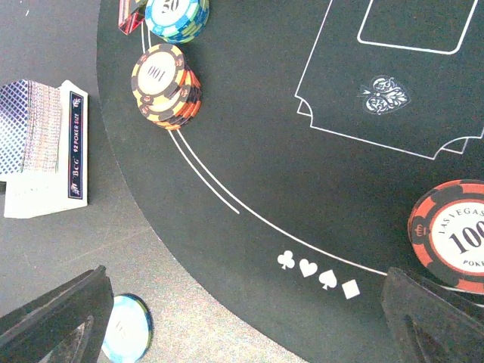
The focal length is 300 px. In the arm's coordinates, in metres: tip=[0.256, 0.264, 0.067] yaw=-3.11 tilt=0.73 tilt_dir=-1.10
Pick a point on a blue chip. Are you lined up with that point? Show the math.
Blue chip: pixel (175, 15)
Where the gripper would land if lowered vertically: (288, 269)
Gap right in the picture ≈ -0.060 m
Gap up in the picture ≈ 0.151 m
Picture right, in the arm's axes = (cos(yaw), sin(yaw)) = (cos(-3.11), sin(-3.11)) = (-1.000, -0.032)
Picture up, in the arm's axes = (-sin(yaw), cos(yaw)) = (0.032, -1.000)
Move = gap right × picture right + gap up × picture up = -0.060 × (-1.000, -0.032) + 0.151 × (0.032, -1.000) = (0.065, -0.149) m
Target = tip + move = (0.256, 0.264) + (0.065, -0.149) = (0.321, 0.115) m
Distance to move = √(0.065² + (-0.149)²) = 0.163 m
Lined up (within 0.02 m)? 0.163 ≥ 0.02, so no
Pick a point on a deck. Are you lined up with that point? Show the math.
Deck: pixel (30, 128)
Where the gripper would land if lowered vertically: (288, 269)
Gap right in the picture ≈ -0.159 m
Gap up in the picture ≈ 0.086 m
Picture right, in the arm's axes = (cos(yaw), sin(yaw)) = (cos(-3.11), sin(-3.11)) = (-1.000, -0.032)
Picture up, in the arm's axes = (-sin(yaw), cos(yaw)) = (0.032, -1.000)
Move = gap right × picture right + gap up × picture up = -0.159 × (-1.000, -0.032) + 0.086 × (0.032, -1.000) = (0.162, -0.081) m
Target = tip + move = (0.256, 0.264) + (0.162, -0.081) = (0.418, 0.183) m
Distance to move = √(0.162² + (-0.081)²) = 0.181 m
Lined up (within 0.02 m)? 0.181 ≥ 0.02, so no
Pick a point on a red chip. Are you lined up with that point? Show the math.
Red chip: pixel (453, 237)
Where the gripper would land if lowered vertically: (288, 269)
Gap right in the picture ≈ 0.068 m
Gap up in the picture ≈ 0.016 m
Picture right, in the arm's axes = (cos(yaw), sin(yaw)) = (cos(-3.11), sin(-3.11)) = (-1.000, -0.032)
Picture up, in the arm's axes = (-sin(yaw), cos(yaw)) = (0.032, -1.000)
Move = gap right × picture right + gap up × picture up = 0.068 × (-1.000, -0.032) + 0.016 × (0.032, -1.000) = (-0.067, -0.018) m
Target = tip + move = (0.256, 0.264) + (-0.067, -0.018) = (0.189, 0.246) m
Distance to move = √((-0.067)² + (-0.018)²) = 0.069 m
Lined up (within 0.02 m)? 0.069 ≥ 0.02, so no
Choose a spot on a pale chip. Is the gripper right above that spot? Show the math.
Pale chip: pixel (127, 327)
Where the gripper would land if lowered vertically: (288, 269)
Gap right in the picture ≈ -0.100 m
Gap up in the picture ≈ -0.038 m
Picture right, in the arm's axes = (cos(yaw), sin(yaw)) = (cos(-3.11), sin(-3.11)) = (-1.000, -0.032)
Picture up, in the arm's axes = (-sin(yaw), cos(yaw)) = (0.032, -1.000)
Move = gap right × picture right + gap up × picture up = -0.100 × (-1.000, -0.032) + (-0.038) × (0.032, -1.000) = (0.099, 0.041) m
Target = tip + move = (0.256, 0.264) + (0.099, 0.041) = (0.355, 0.305) m
Distance to move = √(0.099² + 0.041²) = 0.107 m
Lined up (within 0.02 m)? 0.107 ≥ 0.02, so no
